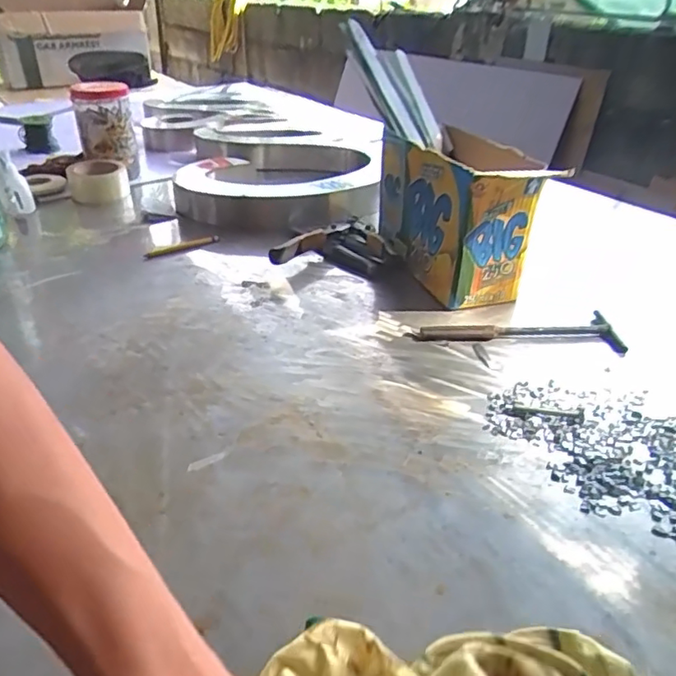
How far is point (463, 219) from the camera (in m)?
0.72
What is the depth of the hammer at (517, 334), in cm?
66.8
